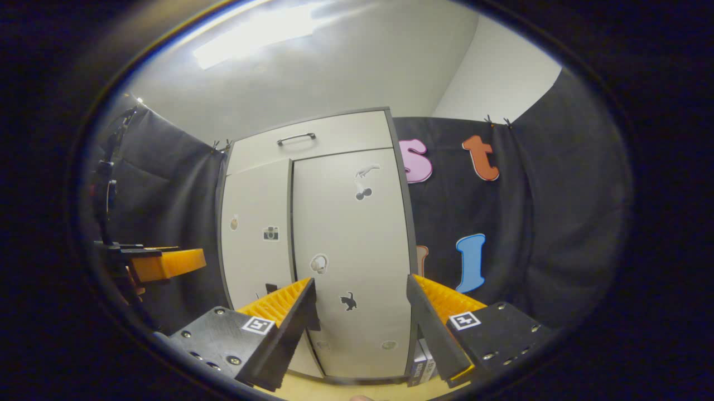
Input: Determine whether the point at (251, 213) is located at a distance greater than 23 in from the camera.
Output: No.
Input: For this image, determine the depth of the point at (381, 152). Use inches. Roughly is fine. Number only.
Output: 16
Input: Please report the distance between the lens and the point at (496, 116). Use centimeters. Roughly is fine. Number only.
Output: 83
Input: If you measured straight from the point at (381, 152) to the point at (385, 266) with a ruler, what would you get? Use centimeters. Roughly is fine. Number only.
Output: 29
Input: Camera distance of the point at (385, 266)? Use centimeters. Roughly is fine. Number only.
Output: 34
